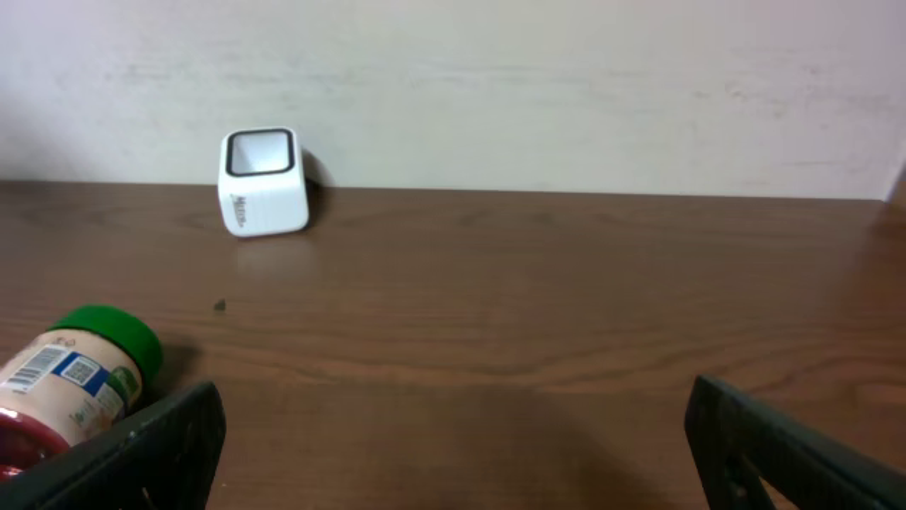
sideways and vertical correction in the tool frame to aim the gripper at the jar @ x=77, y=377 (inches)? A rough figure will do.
Left 8 in, down 4 in
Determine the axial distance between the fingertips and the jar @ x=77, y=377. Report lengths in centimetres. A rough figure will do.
About 12 cm
